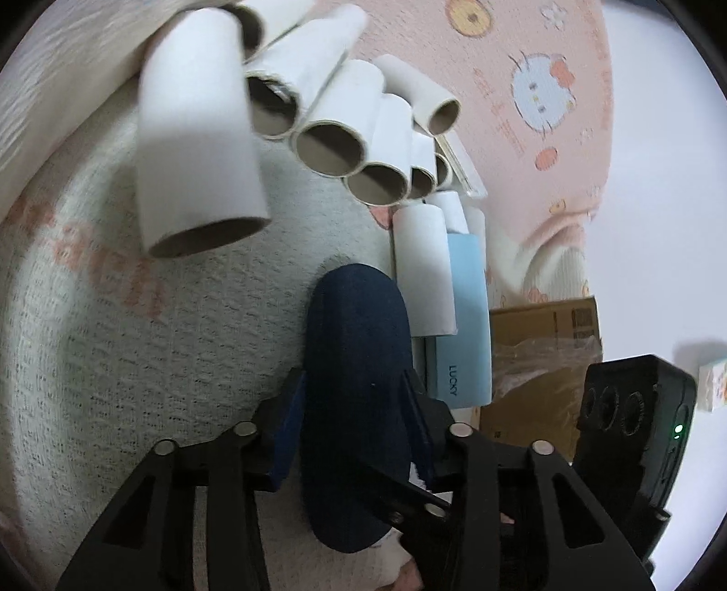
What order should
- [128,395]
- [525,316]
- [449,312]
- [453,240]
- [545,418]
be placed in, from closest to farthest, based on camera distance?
[128,395], [449,312], [453,240], [545,418], [525,316]

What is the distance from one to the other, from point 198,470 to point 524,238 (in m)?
0.800

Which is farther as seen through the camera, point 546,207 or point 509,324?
point 546,207

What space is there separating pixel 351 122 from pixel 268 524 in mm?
207

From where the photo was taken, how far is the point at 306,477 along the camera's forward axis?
113 millimetres

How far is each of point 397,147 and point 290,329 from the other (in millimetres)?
140

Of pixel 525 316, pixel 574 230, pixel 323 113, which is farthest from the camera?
pixel 574 230

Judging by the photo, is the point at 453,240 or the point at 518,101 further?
the point at 518,101

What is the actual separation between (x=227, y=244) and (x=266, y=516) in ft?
0.404

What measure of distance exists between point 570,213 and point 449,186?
59.7cm

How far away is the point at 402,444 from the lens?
0.447ft

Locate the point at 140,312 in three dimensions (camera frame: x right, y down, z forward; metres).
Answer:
(-0.076, 0.005, 0.075)

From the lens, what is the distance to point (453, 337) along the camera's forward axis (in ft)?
0.758

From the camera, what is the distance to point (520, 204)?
21.52 inches

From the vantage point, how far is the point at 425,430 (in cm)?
8.2

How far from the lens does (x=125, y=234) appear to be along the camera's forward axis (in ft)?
0.234

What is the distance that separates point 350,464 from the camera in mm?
110

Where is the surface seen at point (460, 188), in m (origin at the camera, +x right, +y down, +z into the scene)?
(0.105, -0.117, 0.279)

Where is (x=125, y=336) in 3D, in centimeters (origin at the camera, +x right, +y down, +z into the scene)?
(-7.9, 1.3, 6.9)

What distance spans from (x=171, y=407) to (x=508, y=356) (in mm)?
423

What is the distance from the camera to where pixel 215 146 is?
0.066 metres

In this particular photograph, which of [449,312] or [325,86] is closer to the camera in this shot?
[325,86]

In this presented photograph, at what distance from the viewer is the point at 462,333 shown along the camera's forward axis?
231 mm
